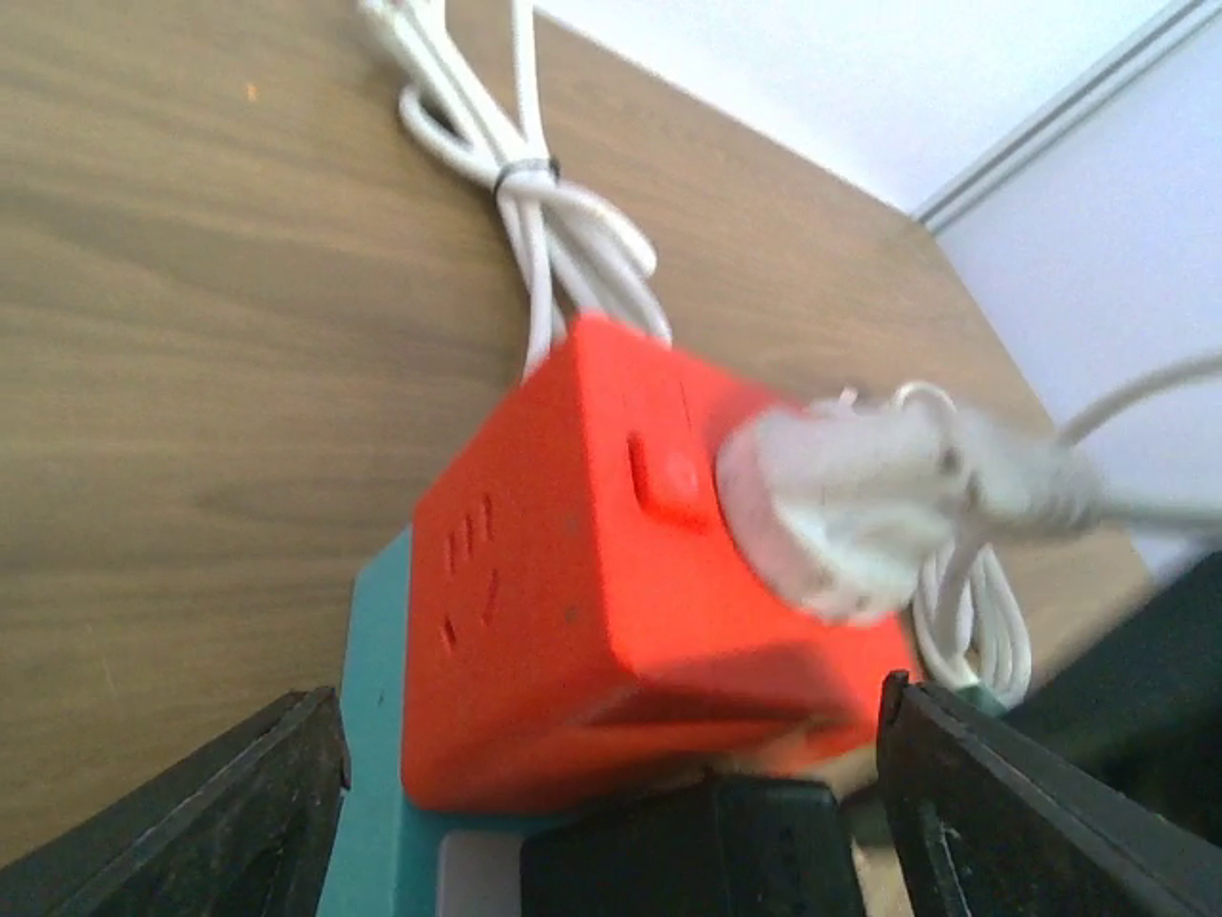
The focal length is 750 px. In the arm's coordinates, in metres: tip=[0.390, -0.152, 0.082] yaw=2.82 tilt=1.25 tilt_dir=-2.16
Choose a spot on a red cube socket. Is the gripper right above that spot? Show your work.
Red cube socket: at (600, 648)
Where the gripper would land: (614, 735)
Offset right in the picture ≈ -0.012 m
Offset up in the picture ≈ 0.003 m
Picture right, in the arm's axes = (cos(yaw), sin(yaw)) = (cos(2.82), sin(2.82)) = (-0.949, 0.316)
Picture up, in the arm's axes = (-sin(yaw), cos(yaw)) = (-0.316, -0.949)
Move = offset right * picture right + offset up * picture up = -0.012 * (-0.949, 0.316) + 0.003 * (-0.316, -0.949) = (0.010, -0.007) m
Goal = tip + move = (0.390, -0.152) + (0.010, -0.007) = (0.400, -0.159) m
Distance to move = sqrt(0.010^2 + (-0.007)^2) = 0.012 m
Lined up (within 0.02 m)? 0.012 < 0.02, so yes
